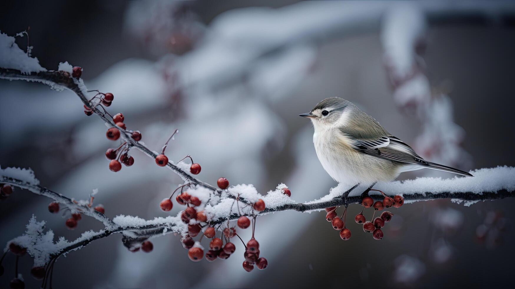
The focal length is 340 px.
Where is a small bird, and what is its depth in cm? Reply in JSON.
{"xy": [361, 145], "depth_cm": 24.9}
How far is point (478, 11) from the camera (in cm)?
34.9
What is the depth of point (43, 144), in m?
0.366
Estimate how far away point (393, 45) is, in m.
0.369
